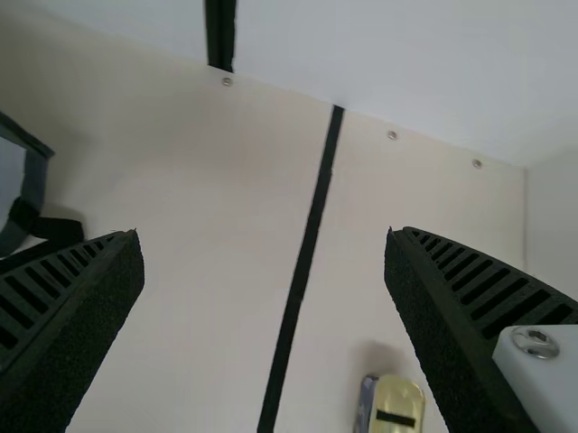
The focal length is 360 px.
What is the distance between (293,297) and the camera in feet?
1.41

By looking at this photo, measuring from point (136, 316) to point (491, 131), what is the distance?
52.5cm

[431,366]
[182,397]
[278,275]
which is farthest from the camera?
[278,275]

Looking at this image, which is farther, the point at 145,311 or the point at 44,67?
the point at 44,67

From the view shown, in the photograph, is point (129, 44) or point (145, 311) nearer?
point (145, 311)

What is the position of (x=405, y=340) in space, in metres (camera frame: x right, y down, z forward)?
(0.144, 0.154, 0.437)

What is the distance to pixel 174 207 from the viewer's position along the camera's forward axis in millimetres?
438

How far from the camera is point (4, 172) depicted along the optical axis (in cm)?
36.9

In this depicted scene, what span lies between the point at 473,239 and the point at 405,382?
0.24 meters

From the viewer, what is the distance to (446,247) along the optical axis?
9.9cm

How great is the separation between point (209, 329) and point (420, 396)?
240 mm

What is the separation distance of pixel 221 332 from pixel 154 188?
0.19m

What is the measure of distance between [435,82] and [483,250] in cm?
24.1

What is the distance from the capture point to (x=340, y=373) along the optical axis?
411 millimetres

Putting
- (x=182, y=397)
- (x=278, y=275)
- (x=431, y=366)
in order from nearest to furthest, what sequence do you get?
(x=431, y=366)
(x=182, y=397)
(x=278, y=275)

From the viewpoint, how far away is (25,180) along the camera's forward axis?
36.5 centimetres

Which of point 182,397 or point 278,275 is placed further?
point 278,275

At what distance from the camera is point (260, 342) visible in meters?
0.41

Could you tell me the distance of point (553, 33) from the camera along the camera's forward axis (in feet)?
1.17

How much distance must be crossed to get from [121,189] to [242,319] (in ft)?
0.71

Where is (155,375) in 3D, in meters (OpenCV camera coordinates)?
(-0.143, 0.171, 0.376)

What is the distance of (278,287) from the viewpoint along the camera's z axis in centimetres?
42.9

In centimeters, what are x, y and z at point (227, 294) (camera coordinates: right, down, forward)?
(-7.3, 9.2, 41.6)
